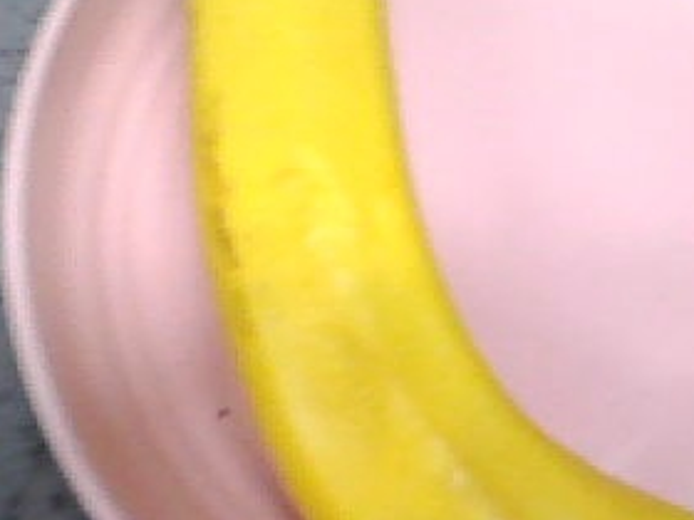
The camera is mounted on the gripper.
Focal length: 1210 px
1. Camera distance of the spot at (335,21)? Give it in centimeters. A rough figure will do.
roughly 21 cm
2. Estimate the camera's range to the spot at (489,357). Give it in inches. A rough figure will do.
roughly 9 in
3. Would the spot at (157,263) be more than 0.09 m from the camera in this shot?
yes
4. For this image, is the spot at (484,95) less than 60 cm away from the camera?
yes
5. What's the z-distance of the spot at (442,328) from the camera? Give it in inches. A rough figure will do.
roughly 8 in
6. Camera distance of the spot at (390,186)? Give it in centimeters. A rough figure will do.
roughly 20 cm
